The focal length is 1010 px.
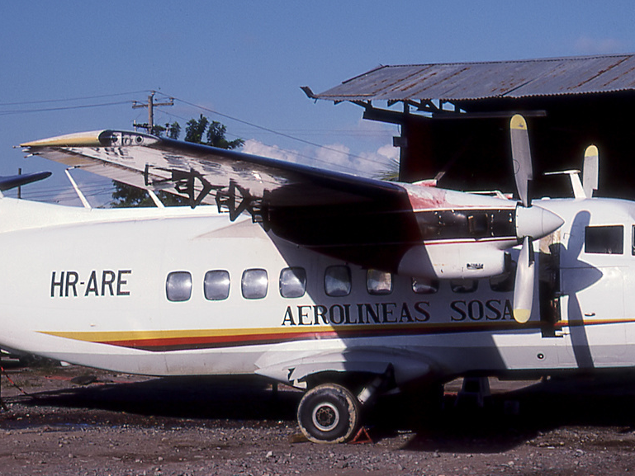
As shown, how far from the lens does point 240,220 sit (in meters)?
14.5

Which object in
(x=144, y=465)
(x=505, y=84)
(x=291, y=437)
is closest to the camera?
(x=144, y=465)

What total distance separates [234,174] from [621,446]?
581 centimetres

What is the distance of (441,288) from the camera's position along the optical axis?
1337 cm

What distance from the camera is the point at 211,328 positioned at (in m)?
14.2

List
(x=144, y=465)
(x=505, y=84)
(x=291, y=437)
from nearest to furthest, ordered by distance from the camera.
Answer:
(x=144, y=465), (x=291, y=437), (x=505, y=84)

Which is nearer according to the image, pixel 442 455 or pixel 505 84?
pixel 442 455

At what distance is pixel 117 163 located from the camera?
11.4 meters

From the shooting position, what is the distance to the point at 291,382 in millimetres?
13857

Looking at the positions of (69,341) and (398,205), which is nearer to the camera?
(398,205)

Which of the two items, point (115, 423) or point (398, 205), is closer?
point (398, 205)

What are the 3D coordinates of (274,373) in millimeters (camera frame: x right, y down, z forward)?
(-600, 1898, 14072)

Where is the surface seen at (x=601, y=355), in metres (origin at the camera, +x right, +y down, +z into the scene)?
(3.67, 1.53, 12.92)

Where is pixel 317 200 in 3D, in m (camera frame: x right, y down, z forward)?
(0.00, -0.47, 12.73)

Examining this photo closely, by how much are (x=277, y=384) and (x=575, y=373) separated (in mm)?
4314

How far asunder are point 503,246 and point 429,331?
73.8 inches

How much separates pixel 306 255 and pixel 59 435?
423 cm

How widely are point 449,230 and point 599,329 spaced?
7.93ft

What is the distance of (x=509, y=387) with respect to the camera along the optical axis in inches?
766

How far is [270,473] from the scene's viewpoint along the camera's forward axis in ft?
35.7

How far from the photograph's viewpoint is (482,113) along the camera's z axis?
29595 millimetres

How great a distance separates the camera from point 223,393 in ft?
63.3

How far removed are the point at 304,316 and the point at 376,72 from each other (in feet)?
62.9
